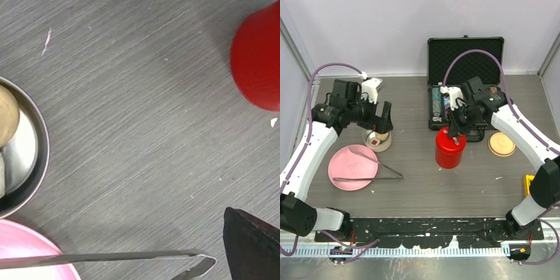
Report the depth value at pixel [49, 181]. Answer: 0.358 m
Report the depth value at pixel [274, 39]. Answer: 0.327 m
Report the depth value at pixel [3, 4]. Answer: 0.348 m
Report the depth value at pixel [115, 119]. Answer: 0.374 m
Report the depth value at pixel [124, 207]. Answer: 0.377 m
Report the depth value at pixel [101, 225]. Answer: 0.371 m
